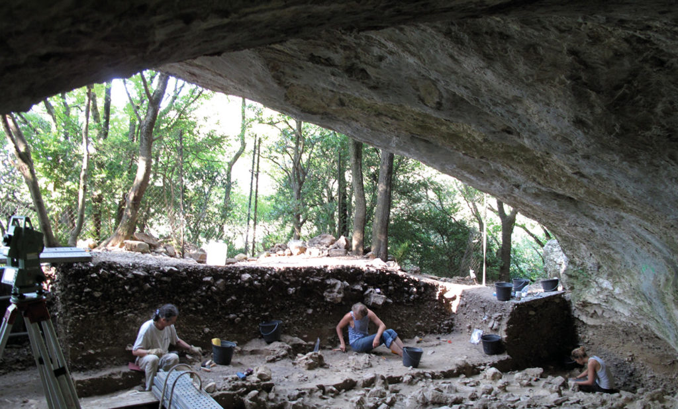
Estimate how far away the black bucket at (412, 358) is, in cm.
615.6
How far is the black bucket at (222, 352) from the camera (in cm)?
544.5
